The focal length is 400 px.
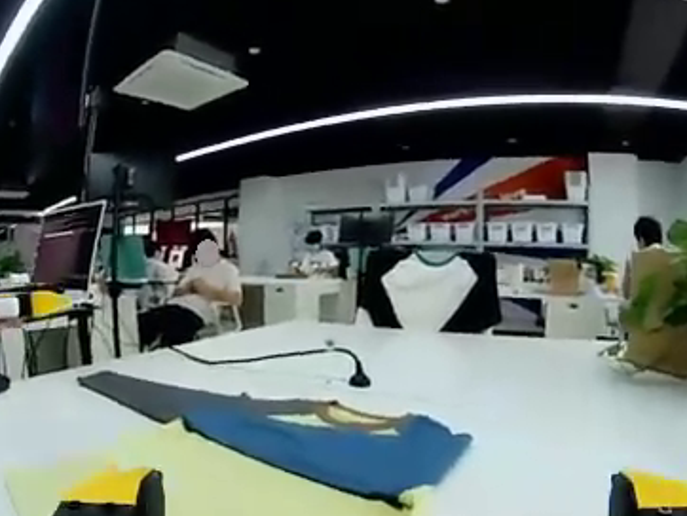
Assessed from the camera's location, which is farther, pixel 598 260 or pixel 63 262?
pixel 598 260

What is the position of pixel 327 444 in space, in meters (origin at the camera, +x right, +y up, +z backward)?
(-0.021, -0.207, -0.413)

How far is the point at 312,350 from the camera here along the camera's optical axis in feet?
3.082

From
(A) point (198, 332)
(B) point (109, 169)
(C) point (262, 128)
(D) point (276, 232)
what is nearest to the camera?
(B) point (109, 169)

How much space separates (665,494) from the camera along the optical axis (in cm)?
6.7

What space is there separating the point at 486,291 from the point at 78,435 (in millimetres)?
1130

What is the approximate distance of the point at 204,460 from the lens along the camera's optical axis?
368 millimetres

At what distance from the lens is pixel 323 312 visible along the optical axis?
13.723 ft

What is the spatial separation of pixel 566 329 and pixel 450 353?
218.2 centimetres

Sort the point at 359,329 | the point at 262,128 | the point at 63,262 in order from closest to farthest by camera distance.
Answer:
the point at 63,262
the point at 359,329
the point at 262,128

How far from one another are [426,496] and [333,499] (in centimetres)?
8.2

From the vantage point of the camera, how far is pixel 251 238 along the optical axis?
642.7 cm

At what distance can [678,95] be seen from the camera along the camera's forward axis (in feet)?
8.865

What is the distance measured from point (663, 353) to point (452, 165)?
16.856 feet

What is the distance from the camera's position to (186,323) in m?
2.552

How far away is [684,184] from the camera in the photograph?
376.3cm

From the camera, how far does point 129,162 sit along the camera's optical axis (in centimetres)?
207.5

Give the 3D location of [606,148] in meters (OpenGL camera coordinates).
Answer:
(3.613, 1.640, -4.602)

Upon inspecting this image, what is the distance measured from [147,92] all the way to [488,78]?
10.469ft

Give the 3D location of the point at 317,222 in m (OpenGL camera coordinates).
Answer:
(-0.390, 0.532, -6.047)

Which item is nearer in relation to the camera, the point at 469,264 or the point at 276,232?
the point at 469,264

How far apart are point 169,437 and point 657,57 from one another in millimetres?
3883

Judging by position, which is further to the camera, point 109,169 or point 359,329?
point 109,169
